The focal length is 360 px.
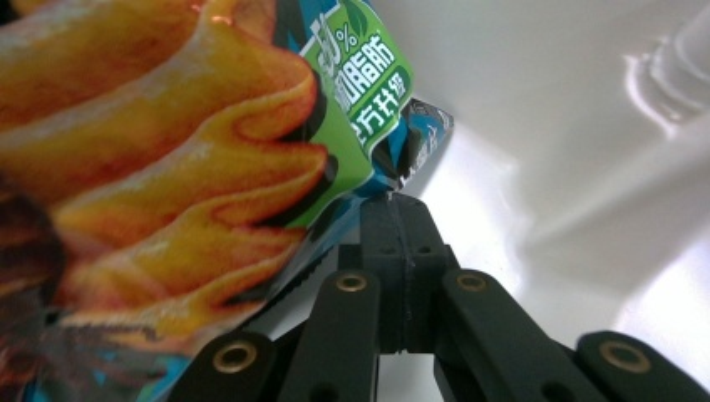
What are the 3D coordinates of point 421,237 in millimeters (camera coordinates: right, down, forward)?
(16, 9, 87)

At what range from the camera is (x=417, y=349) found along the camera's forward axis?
82 mm

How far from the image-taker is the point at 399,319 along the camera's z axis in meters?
0.081

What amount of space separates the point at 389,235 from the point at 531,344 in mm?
40

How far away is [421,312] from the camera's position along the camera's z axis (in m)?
0.081

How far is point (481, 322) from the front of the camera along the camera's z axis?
0.200 ft

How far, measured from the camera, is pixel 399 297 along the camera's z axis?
80 mm

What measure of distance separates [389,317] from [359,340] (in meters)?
0.025

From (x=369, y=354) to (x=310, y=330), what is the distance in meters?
0.011

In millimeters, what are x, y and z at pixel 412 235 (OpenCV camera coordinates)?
(14, 8, 88)

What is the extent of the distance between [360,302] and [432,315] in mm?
23

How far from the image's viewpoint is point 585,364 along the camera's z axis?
5.5 centimetres

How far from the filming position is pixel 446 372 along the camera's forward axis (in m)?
0.072

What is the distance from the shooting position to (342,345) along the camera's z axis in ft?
0.184

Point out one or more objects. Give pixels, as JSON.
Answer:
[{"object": "chip bag", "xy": [183, 158]}]
